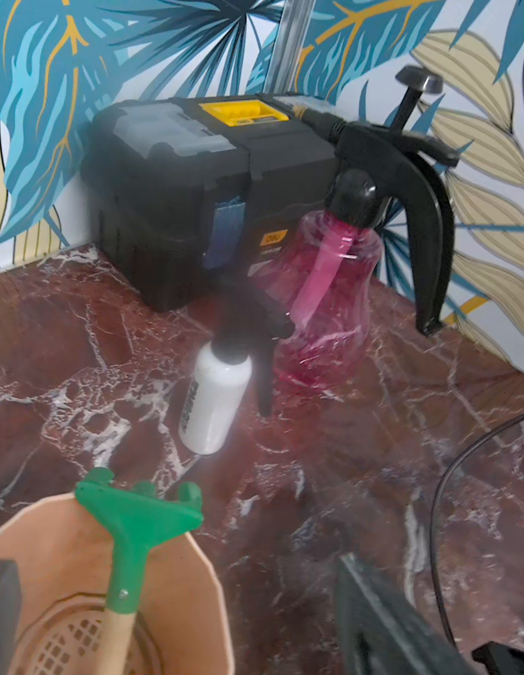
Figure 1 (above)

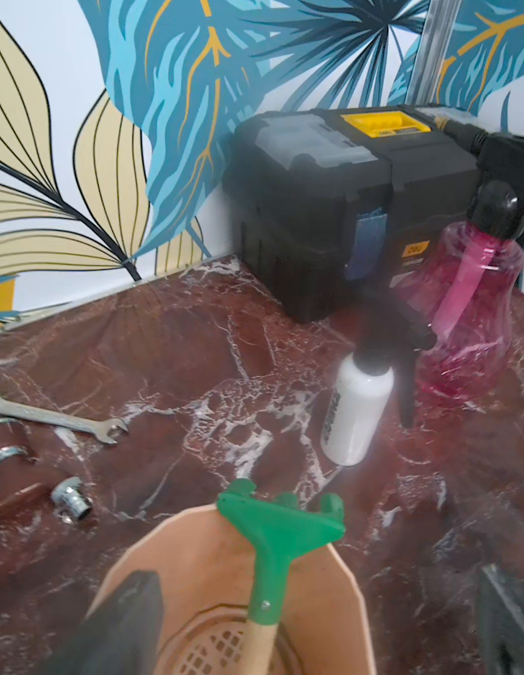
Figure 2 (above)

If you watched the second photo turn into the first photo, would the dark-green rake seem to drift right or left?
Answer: left
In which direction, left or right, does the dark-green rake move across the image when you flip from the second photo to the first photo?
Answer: left
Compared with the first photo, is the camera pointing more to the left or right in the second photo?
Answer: left
